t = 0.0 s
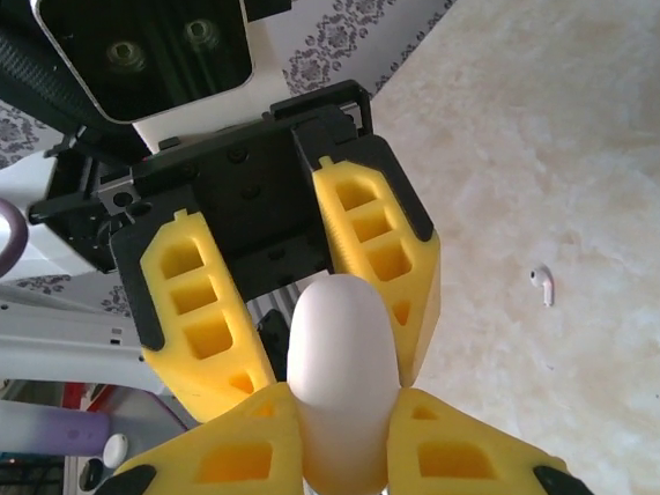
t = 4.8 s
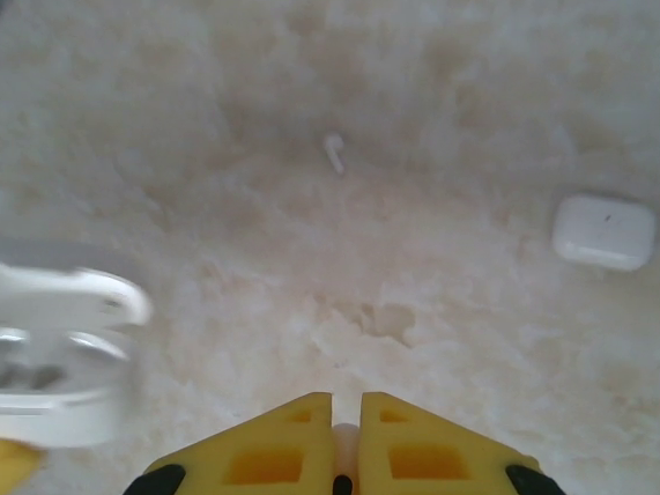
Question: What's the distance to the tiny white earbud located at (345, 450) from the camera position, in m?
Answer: 0.079 m

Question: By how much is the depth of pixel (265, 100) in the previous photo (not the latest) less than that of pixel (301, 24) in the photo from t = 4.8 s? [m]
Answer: 0.248 m

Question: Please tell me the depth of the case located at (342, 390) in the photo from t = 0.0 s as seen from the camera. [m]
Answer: 0.080 m

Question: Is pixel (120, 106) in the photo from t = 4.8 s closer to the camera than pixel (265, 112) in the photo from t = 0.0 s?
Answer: No

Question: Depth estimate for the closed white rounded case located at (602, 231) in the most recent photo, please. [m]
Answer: 0.284 m

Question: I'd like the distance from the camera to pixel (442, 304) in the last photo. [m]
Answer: 0.317 m

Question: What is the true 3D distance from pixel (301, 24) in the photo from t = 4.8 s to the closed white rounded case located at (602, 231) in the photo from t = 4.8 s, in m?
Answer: 0.301 m

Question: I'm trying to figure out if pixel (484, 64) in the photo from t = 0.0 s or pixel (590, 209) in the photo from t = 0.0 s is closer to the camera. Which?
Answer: Pixel (590, 209) in the photo from t = 0.0 s

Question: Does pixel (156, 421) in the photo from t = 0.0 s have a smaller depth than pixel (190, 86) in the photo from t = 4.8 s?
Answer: No

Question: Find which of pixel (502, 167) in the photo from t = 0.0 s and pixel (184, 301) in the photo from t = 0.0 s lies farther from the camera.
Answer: Pixel (502, 167) in the photo from t = 0.0 s

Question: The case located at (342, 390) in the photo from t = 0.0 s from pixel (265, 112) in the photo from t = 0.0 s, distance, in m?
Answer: 0.111 m

